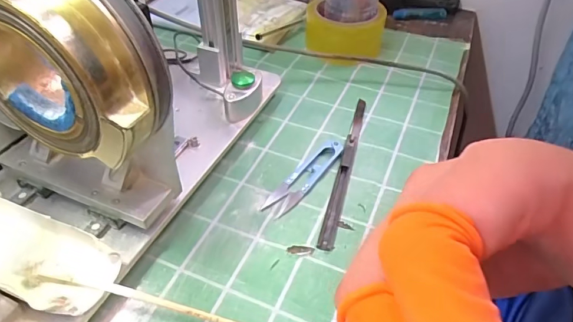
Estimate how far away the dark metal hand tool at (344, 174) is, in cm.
38.5
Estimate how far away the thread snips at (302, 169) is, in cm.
37.4
